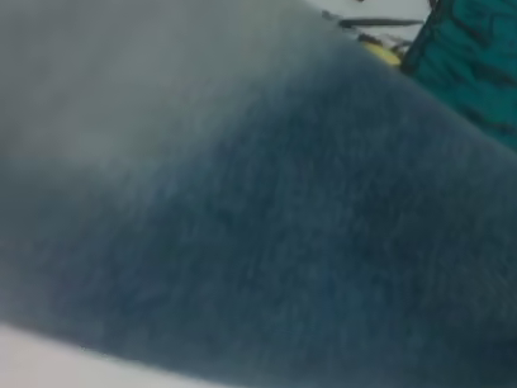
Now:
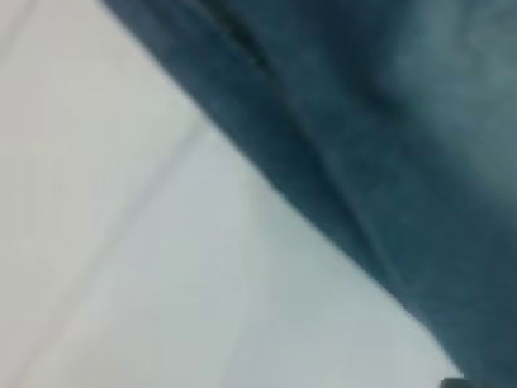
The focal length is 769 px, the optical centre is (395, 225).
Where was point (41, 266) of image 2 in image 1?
out of view
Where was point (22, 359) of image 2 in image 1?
out of view
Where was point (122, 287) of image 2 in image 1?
out of view
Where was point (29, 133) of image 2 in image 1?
out of view
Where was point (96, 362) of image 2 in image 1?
out of view
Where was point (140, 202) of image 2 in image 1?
out of view
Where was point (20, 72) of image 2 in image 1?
out of view
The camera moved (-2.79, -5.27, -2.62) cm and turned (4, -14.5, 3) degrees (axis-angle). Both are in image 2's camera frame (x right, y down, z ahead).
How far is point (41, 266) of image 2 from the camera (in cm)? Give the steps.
Match in image 1: out of view, so can't triangulate
Depth by eye ≈ 36.0 cm
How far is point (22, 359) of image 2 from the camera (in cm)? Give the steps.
Match in image 1: out of view, so can't triangulate
Depth by eye ≈ 35.7 cm
